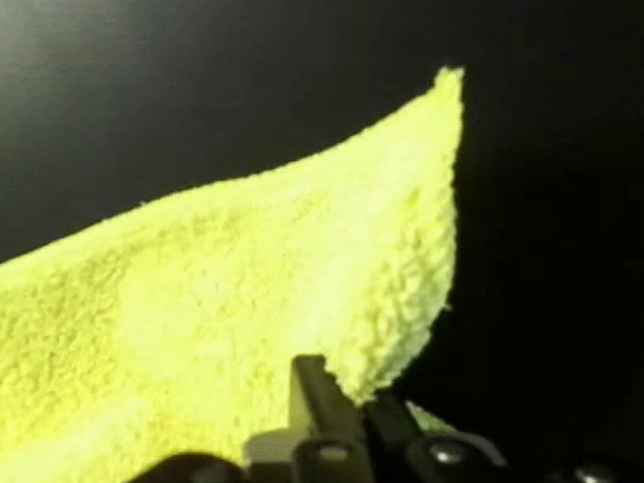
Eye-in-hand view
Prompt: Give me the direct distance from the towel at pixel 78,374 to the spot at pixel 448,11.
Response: 11.9 centimetres

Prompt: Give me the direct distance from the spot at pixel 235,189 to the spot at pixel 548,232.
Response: 6.8 centimetres

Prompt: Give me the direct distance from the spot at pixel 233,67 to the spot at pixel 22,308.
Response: 7.8 centimetres

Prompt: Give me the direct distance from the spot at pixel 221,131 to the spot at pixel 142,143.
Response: 2.1 centimetres

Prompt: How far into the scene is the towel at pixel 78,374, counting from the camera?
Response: 21.0 centimetres

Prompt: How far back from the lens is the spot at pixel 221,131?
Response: 21.7 centimetres

